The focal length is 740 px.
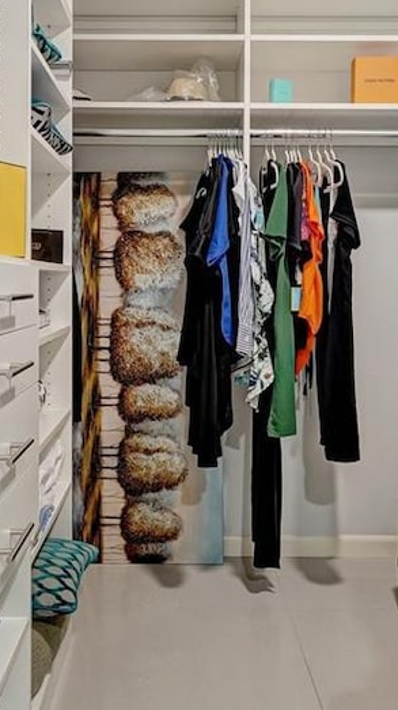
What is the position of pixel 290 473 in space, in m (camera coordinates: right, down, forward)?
(0.39, 0.51, 3.28)

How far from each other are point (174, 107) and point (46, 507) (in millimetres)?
1547

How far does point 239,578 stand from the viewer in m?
3.08

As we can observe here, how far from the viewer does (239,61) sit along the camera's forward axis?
3013 mm

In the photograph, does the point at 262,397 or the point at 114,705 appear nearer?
the point at 114,705

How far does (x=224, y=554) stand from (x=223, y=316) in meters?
1.16

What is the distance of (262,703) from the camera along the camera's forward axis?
2190mm

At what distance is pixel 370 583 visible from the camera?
3.06m

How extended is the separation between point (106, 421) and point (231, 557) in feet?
2.64

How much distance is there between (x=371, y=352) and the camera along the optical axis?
10.6 ft

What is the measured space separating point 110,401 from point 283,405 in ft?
2.68

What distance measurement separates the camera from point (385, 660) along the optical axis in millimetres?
2456

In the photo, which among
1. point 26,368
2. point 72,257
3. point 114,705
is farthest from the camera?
point 72,257

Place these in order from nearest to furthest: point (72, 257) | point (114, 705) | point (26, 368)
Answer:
point (26, 368) → point (114, 705) → point (72, 257)

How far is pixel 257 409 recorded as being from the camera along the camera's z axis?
276cm

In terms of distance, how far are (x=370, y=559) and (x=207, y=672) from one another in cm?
118

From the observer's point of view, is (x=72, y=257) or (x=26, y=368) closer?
(x=26, y=368)

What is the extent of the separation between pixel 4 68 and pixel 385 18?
204cm

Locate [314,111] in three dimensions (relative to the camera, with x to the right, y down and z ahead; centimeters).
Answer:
(45, -96, 288)

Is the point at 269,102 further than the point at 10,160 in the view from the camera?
Yes

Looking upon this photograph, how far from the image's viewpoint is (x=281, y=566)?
321 centimetres

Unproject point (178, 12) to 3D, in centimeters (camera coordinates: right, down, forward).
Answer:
(-9, -145, 304)

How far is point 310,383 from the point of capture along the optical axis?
9.68 ft
